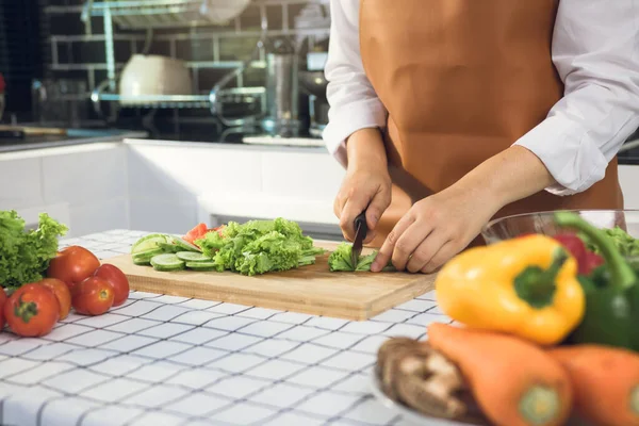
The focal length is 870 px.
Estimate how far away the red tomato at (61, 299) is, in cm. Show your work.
Edge pixels: (45, 278), (66, 318)
Actual size: about 5.6 cm
Size in the image = sqrt((66 - 45)^2 + (318 - 278)^2) = 45 px
Depth = focal length * actual size / size in the image = 870 * 5.6 / 45 = 108.3 cm
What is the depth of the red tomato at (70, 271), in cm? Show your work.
Edge pixels: (85, 248), (57, 279)
Actual size: about 5.7 cm
Size in the image = sqrt((85 - 57)^2 + (279 - 248)^2) = 42 px
Depth = focal length * actual size / size in the image = 870 * 5.7 / 42 = 118.1 cm
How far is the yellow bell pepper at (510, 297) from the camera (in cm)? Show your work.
Edge pixels: (435, 289), (583, 290)
Actual size: about 11.5 cm
Size in the image = sqrt((583 - 435)^2 + (290 - 289)^2) = 148 px
Depth = focal length * actual size / size in the image = 870 * 11.5 / 148 = 67.6 cm
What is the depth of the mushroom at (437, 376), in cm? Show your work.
Edge pixels: (377, 387), (485, 417)
Actual size: about 8.6 cm
Size in the image = sqrt((485 - 377)^2 + (417 - 387)^2) = 112 px
Depth = focal length * actual size / size in the image = 870 * 8.6 / 112 = 66.8 cm
